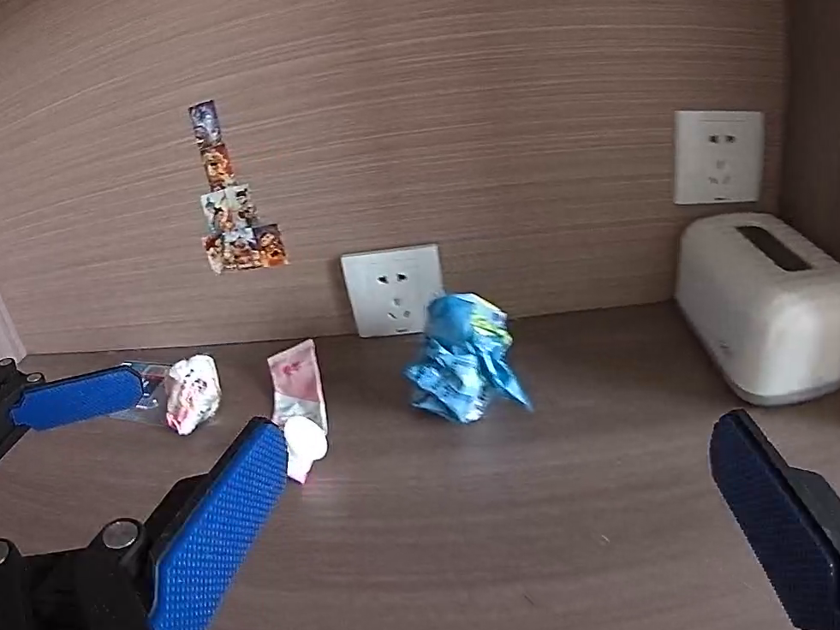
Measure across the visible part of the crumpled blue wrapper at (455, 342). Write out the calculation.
True span ≈ 9.3 cm
Edges: (443, 293), (476, 421)
Span in pixels = sqrt((476 - 443)^2 + (421 - 293)^2) = 132 px
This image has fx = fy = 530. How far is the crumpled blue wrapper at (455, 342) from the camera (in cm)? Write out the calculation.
Depth = focal length * true span / span in pixels = 530 * 9.3 / 132 = 37.3 cm
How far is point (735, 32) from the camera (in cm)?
38.2
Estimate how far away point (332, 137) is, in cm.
40.9
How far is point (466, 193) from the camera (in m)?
0.438
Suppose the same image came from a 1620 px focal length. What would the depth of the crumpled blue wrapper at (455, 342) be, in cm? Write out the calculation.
Depth = focal length * true span / span in pixels = 1620 * 9.3 / 132 = 114.1 cm
